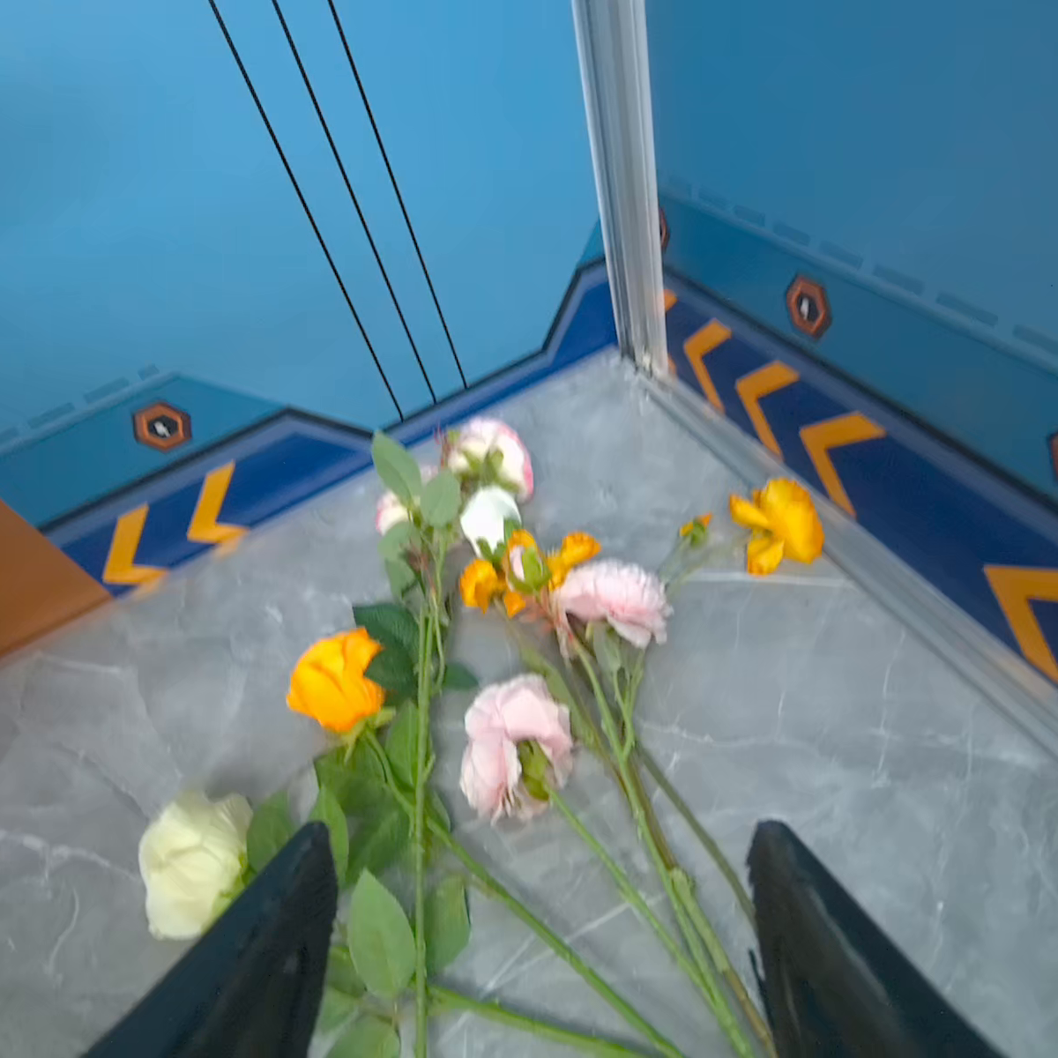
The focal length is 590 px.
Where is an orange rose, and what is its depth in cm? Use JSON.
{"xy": [334, 692], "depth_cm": 38.0}
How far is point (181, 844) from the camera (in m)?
0.328
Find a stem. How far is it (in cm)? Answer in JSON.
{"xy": [487, 1008], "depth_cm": 28.8}
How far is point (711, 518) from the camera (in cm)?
45.0
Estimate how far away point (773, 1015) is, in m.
0.085
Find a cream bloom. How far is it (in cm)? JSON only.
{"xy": [193, 839], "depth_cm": 33.0}
